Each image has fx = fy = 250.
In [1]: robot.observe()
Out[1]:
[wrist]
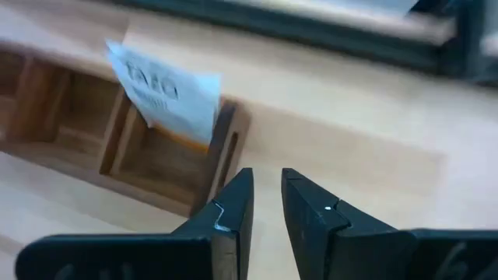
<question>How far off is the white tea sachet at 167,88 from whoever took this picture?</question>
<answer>5.3 inches.</answer>
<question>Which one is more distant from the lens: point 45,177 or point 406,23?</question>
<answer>It's point 45,177.</answer>
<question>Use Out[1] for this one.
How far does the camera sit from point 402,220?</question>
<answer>About 7.2 inches from the camera.</answer>
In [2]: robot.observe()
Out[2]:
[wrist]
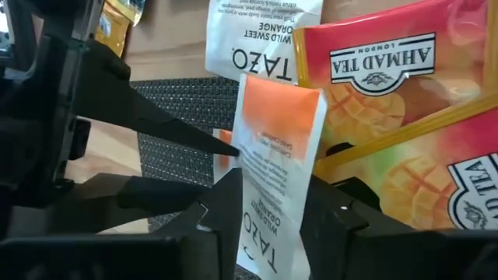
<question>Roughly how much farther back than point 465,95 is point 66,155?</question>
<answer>1.3 inches.</answer>
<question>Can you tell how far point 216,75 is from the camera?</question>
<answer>Somewhere near 5.8 inches.</answer>
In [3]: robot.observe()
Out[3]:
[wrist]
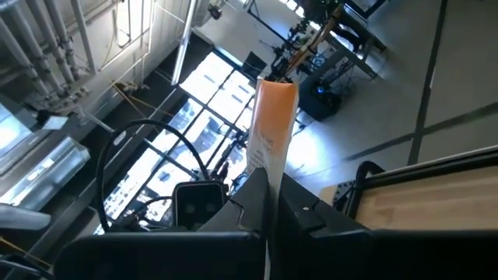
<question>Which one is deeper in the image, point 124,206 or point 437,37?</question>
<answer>Point 124,206 is deeper.</answer>
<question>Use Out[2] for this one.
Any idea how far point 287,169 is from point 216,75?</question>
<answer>It's about 3.1 inches.</answer>
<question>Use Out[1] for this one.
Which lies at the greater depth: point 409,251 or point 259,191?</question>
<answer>I think point 259,191.</answer>
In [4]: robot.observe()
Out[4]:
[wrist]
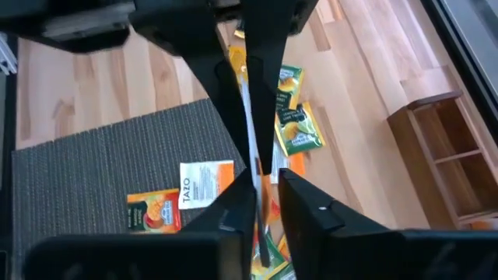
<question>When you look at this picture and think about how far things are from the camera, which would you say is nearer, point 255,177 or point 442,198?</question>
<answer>It's point 255,177.</answer>
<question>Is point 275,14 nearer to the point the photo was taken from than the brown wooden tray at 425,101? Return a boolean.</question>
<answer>true</answer>
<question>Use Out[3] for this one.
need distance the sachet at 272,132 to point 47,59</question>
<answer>Just about 125.8 inches.</answer>
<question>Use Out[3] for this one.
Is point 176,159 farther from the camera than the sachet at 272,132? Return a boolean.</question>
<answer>true</answer>
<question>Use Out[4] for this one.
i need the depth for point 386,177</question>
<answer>Depth: 14.4 inches.</answer>
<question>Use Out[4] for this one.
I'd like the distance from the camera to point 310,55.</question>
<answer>The camera is 16.7 inches from point 310,55.</answer>
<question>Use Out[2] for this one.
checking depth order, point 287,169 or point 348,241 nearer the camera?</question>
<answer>Closer: point 348,241</answer>
